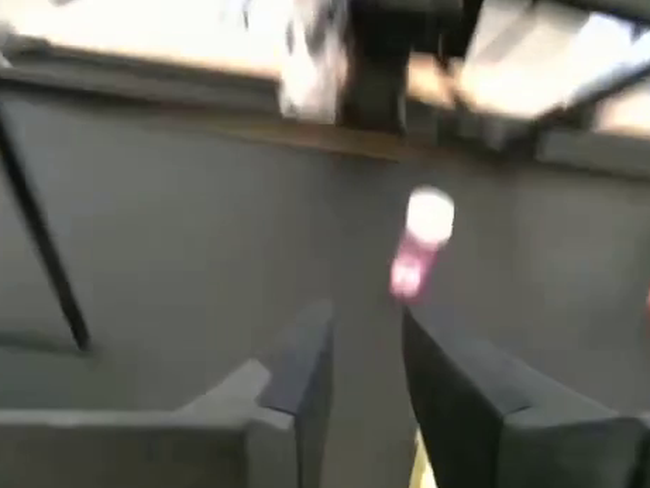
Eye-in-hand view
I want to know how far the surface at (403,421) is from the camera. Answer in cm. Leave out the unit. 24.5
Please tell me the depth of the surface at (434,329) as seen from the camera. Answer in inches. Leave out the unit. 3.4
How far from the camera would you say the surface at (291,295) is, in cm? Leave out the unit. 29.1
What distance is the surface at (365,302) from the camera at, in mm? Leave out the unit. 296
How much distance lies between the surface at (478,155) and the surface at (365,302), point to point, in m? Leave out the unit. 0.214
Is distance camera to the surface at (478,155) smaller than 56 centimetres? yep
